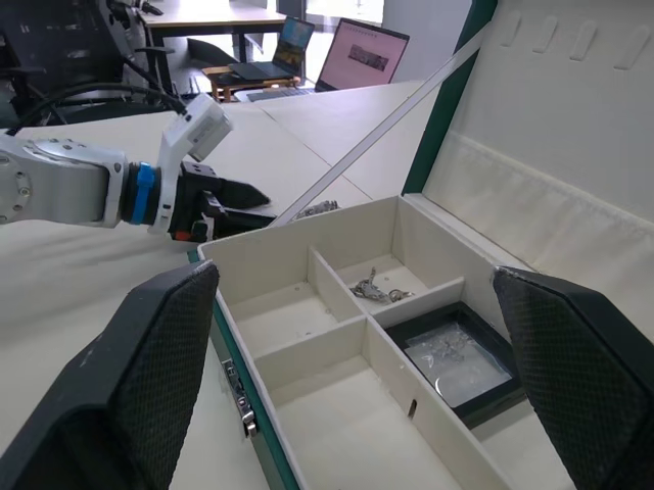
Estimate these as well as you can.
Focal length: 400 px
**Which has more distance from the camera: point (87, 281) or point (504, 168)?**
point (87, 281)

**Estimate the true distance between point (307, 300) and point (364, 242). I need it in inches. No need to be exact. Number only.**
3

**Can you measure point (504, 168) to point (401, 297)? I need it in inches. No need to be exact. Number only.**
5

